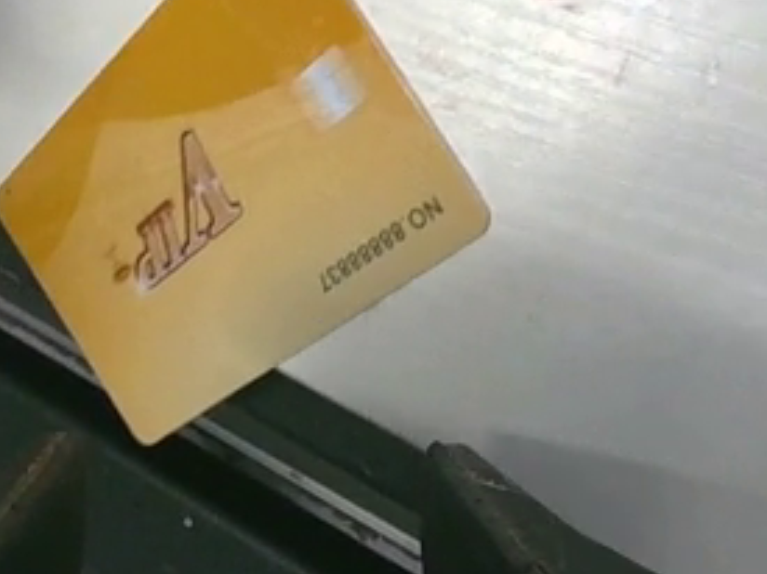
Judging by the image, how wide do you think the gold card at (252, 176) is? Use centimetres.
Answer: 5.4
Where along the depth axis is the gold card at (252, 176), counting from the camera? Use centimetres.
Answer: 16.3
